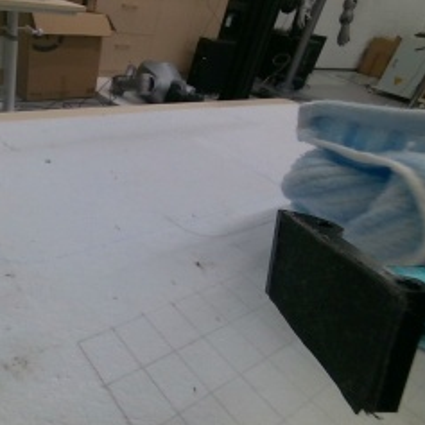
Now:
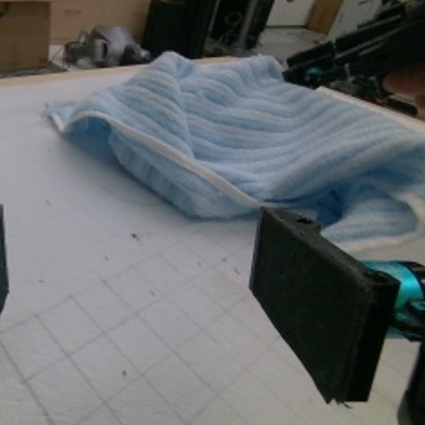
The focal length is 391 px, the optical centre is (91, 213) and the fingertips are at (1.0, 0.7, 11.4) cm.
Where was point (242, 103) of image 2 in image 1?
[297, 145]
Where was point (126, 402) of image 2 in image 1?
[198, 416]
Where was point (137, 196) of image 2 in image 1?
[200, 228]
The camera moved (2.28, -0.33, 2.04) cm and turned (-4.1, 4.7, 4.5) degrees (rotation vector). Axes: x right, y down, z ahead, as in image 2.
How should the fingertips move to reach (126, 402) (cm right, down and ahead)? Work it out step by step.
Same point in image 1: (198, 416)
Lens distortion: small
Corrected for the turn = (198, 416) rotated by (4.1, -4.7, -4.5) degrees = (175, 371)
Parallax in x = 175 − 126 = 49 px
Pixels from centre = 175 − 91 = 84 px
Depth = (focal length × move right − pixels from centre × move ahead) ÷ parallax = (391 × 2.28 − 84 × 2.04) ÷ 49 = (891.48 − 171.36) ÷ 49 = 720.12 ÷ 49 = 14.7 cm
Right of the camera = (x − centre x) × depth ÷ focal length = (126 − 91) × 14.7 ÷ 391 = 1.3 cm
Down from the camera = (y − centre y) × depth ÷ focal length = (402 − 213) × 14.7 ÷ 391 = 7.1 cm
Offset = (right, down, depth) − fingertips = (1.3, 7.1, 14.7) − (1.0, 0.7, 11.4) = (0.3, 6.4, 3.3) cm
Between the fingers? no
